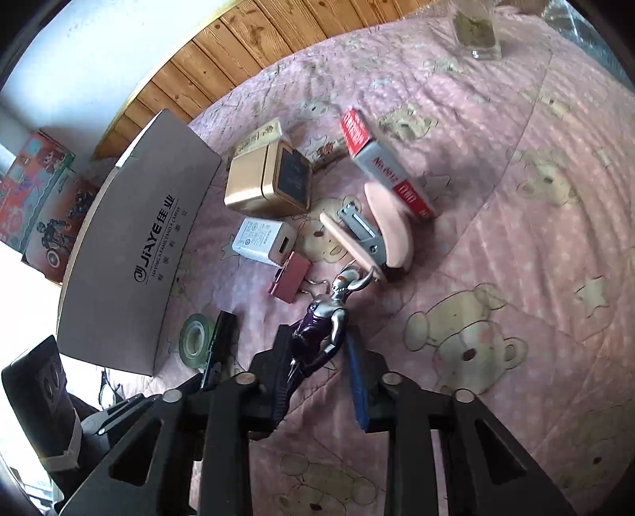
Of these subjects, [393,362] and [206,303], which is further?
[206,303]

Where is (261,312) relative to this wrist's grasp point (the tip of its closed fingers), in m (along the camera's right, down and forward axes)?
(-0.041, -0.005, 0.042)

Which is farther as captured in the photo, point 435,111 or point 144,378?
point 144,378

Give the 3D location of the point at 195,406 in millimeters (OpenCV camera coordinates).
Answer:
(-42, 47, 67)

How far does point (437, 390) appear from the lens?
0.10 meters

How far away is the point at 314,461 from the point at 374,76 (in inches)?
15.18

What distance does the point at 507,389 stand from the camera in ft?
0.27

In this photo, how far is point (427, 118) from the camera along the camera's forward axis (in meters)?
0.17

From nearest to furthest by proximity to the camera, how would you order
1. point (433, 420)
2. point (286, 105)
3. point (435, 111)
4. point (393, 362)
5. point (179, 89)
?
1. point (433, 420)
2. point (393, 362)
3. point (435, 111)
4. point (286, 105)
5. point (179, 89)

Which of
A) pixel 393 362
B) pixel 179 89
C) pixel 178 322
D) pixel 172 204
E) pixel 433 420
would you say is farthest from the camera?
pixel 179 89

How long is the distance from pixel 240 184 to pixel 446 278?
15.3 centimetres

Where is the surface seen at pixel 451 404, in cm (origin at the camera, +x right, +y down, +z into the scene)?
(4.5, 4.5, 6.4)

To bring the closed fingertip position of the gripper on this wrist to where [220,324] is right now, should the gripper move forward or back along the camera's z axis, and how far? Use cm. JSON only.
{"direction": "forward", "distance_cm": 4.4}

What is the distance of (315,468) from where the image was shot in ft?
0.36

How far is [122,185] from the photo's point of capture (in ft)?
0.60

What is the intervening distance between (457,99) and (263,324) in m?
0.26

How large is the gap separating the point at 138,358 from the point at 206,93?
26.62 inches

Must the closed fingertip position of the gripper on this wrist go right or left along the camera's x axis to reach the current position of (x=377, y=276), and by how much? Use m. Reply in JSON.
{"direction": "right", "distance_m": 0.030}

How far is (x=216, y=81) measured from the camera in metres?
0.47

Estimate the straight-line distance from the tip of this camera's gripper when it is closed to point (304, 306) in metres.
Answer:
0.03

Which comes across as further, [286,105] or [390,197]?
[286,105]

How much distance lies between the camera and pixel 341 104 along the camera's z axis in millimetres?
233

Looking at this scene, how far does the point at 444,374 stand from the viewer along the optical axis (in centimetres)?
10.3

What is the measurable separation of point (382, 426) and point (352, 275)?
0.08 m

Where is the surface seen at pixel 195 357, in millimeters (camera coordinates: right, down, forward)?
(-103, 75, 180)

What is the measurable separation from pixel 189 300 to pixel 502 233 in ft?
0.87

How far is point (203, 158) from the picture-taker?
28.1 centimetres
